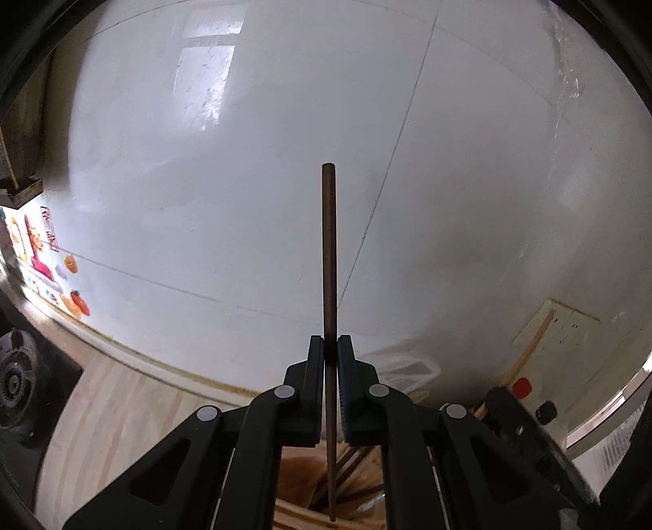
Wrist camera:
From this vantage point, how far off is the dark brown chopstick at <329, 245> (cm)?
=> 10.6 cm
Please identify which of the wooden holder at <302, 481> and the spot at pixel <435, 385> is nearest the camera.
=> the wooden holder at <302, 481>
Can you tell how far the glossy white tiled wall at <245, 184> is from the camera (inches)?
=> 7.2 in
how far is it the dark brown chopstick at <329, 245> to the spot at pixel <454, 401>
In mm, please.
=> 427 mm
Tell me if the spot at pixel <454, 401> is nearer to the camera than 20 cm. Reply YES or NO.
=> NO
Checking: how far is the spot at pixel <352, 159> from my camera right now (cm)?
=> 16.9 cm
